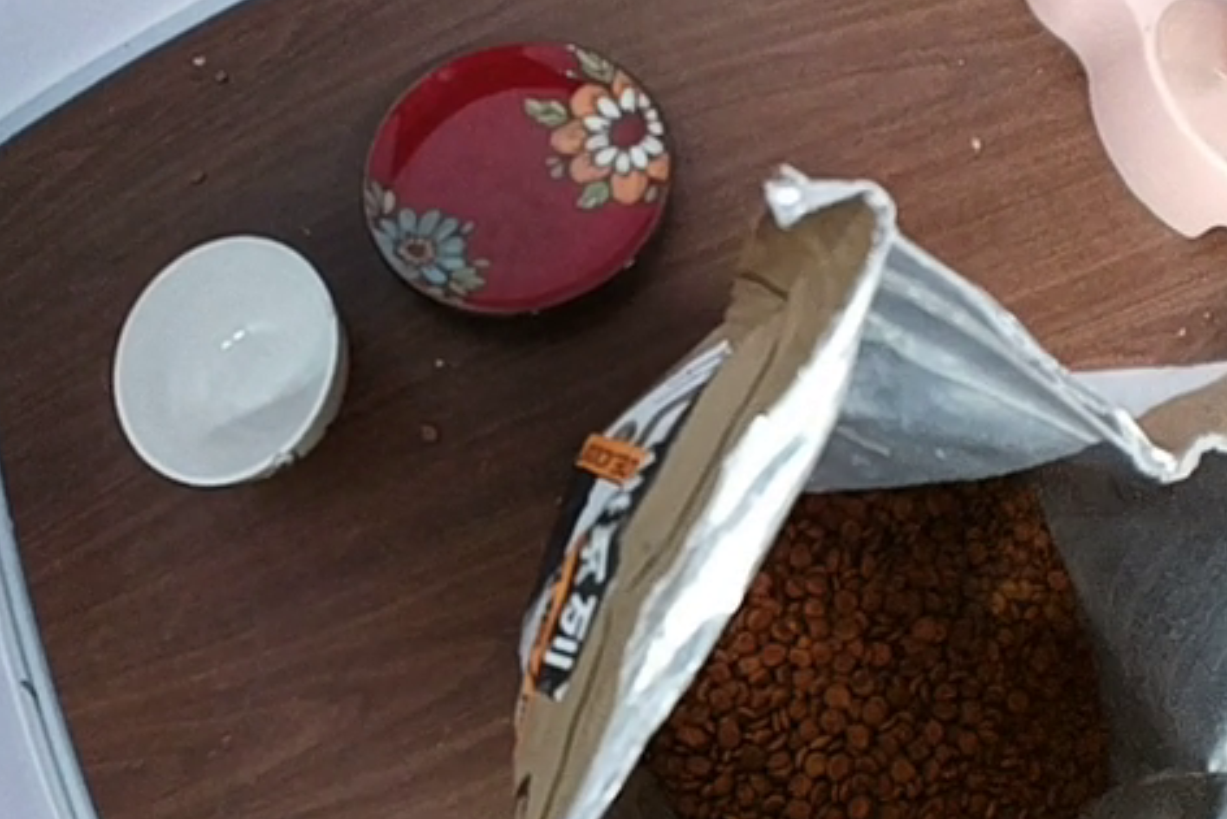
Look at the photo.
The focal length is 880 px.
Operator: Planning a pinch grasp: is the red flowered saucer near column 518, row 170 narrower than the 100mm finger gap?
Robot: no
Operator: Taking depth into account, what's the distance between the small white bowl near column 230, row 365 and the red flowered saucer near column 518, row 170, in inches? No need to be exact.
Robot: 7
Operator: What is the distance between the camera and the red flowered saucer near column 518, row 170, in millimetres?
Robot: 435
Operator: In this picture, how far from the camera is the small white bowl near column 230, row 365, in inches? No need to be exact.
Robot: 17
